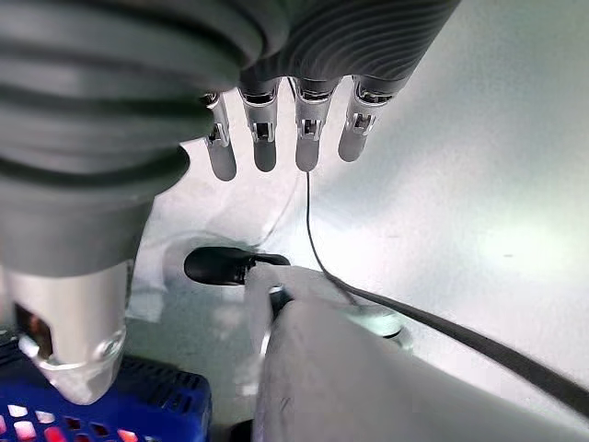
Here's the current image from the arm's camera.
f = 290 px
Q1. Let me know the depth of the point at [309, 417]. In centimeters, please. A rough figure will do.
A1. Close to 10 cm.

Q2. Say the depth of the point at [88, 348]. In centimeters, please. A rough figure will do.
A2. I'd estimate 7 cm.

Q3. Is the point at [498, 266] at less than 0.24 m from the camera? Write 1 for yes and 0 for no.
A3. 0

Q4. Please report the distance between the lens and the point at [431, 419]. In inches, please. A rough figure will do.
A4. It's about 3 in away.

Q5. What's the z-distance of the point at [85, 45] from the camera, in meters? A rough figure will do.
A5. Somewhere near 0.03 m.

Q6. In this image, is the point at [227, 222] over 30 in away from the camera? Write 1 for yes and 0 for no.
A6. 0

